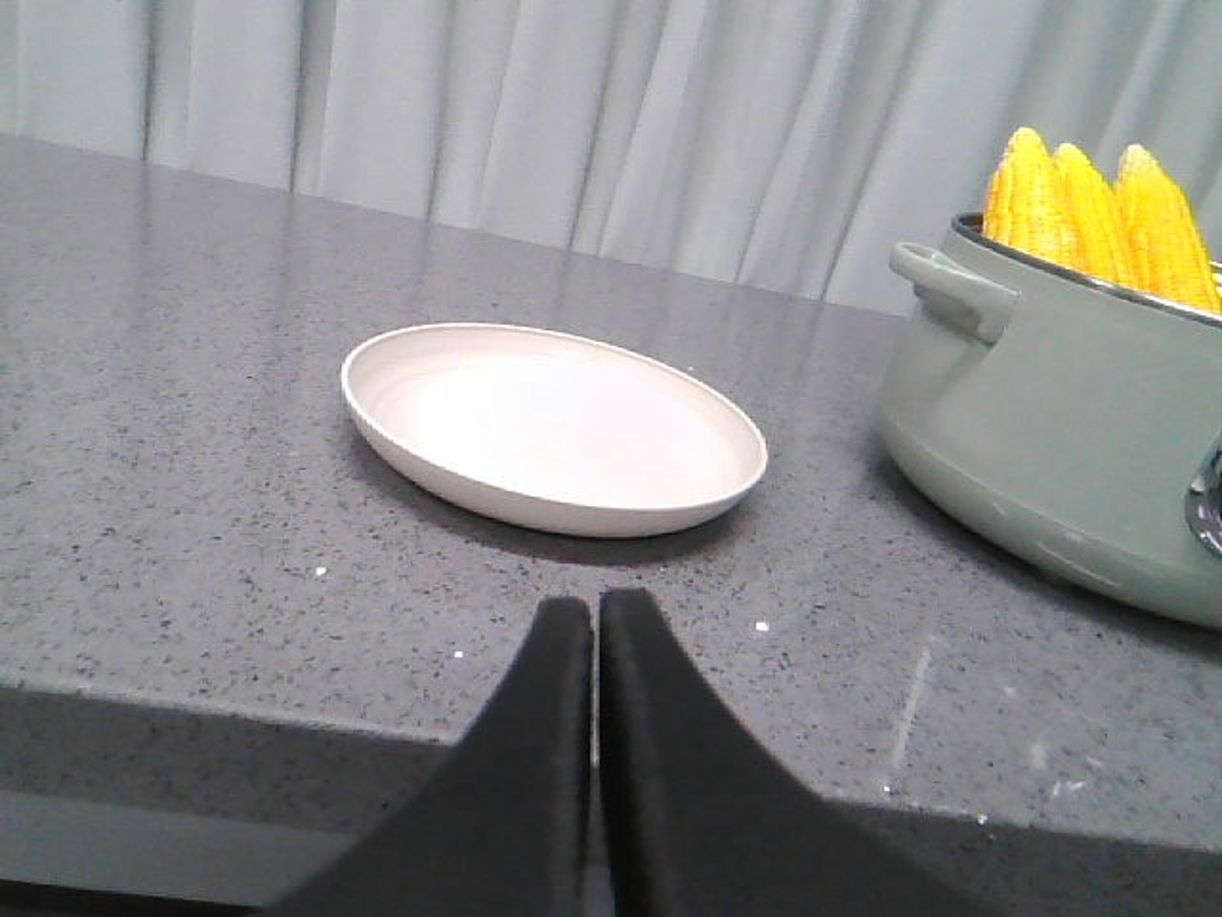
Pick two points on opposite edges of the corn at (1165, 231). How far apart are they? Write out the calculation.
Actual size ≈ 3.7 cm
Edges: (1131, 242), (1195, 223)
Size in pixels = √((1195 − 1131)² + (242 − 223)²) = 67 px
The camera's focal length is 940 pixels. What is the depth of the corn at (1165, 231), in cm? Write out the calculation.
Depth = focal length × actual size / size in pixels = 940 × 3.7 / 67 = 51.9 cm
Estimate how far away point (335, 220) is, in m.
0.776
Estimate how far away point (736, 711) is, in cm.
30.5
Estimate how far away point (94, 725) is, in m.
0.262
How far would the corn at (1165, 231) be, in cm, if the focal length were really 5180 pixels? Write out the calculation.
Depth = focal length × actual size / size in pixels = 5180 × 3.7 / 67 = 286.1 cm
